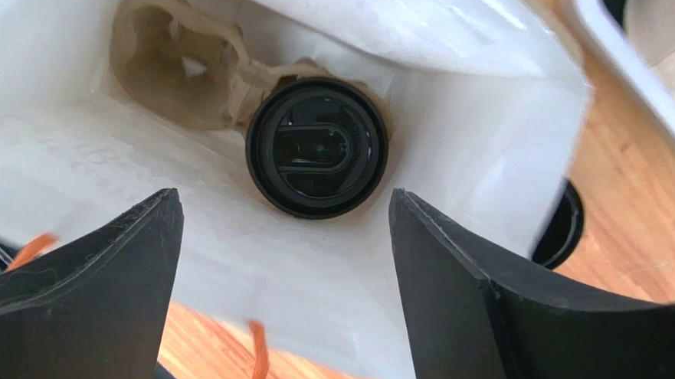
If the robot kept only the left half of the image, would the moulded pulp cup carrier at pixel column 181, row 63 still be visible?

Yes

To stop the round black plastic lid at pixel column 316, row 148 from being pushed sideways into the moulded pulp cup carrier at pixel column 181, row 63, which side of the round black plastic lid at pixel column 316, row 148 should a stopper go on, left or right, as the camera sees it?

Left

